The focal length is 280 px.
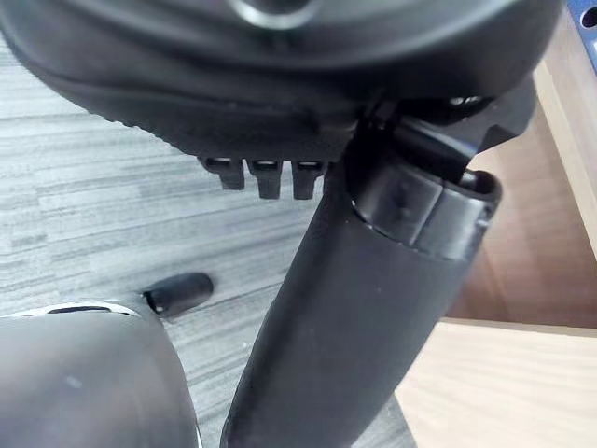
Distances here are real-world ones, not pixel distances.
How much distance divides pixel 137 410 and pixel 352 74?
172 mm

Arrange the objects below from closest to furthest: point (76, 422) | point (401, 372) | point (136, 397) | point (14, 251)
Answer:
point (401, 372) → point (76, 422) → point (136, 397) → point (14, 251)

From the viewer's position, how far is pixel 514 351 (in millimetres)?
397

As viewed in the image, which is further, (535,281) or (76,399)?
(535,281)

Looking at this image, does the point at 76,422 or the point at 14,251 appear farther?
the point at 14,251

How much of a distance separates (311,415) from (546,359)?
442 mm

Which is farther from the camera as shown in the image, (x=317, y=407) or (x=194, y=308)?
(x=194, y=308)

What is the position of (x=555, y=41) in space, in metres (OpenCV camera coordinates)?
(0.289, -0.230, 0.320)

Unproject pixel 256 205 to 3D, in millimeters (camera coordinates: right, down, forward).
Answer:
(-120, -74, 638)

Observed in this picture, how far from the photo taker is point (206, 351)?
1.815 feet

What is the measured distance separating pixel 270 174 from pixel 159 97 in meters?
0.08

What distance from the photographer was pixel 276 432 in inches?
2.72

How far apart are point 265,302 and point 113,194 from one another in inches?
14.38

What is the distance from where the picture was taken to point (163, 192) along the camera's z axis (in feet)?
1.87

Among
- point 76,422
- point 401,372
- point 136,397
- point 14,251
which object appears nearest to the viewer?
point 401,372

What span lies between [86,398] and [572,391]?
0.49 m

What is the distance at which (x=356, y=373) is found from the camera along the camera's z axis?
61mm

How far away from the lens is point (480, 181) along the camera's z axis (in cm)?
6.0

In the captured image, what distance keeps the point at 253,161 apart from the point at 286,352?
7.0 cm

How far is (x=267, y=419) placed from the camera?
0.223 feet

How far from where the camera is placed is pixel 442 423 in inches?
22.69

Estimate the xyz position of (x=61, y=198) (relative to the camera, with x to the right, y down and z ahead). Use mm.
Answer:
(-449, -72, 507)

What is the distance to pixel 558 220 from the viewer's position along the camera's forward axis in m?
0.44
